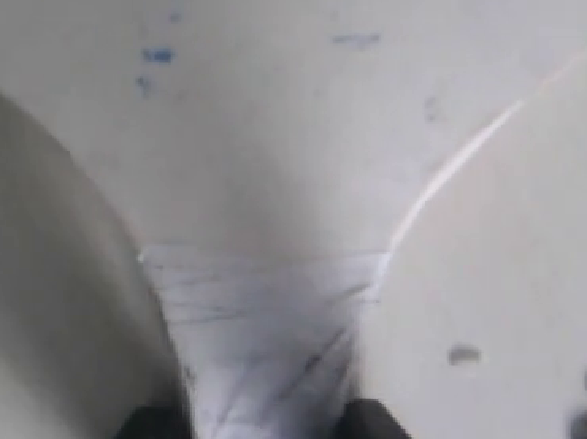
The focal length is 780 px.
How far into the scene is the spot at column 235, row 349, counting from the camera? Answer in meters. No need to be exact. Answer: 0.10 meters
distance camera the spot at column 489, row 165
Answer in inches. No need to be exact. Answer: 5 inches
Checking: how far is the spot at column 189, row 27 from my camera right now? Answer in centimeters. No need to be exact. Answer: 9 centimeters
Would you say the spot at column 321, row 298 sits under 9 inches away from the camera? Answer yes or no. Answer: yes
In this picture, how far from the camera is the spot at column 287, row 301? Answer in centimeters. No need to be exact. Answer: 10 centimeters
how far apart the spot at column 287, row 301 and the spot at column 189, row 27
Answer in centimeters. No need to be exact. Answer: 4 centimeters
